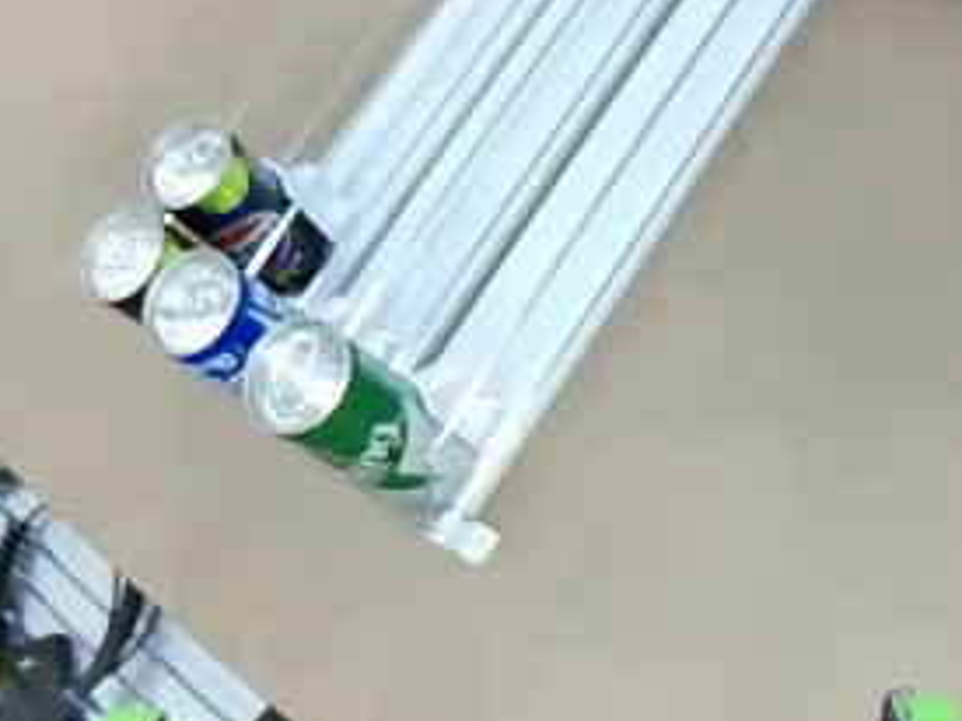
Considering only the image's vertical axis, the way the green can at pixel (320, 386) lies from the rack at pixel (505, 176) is down.
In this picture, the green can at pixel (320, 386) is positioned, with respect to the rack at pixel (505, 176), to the left.
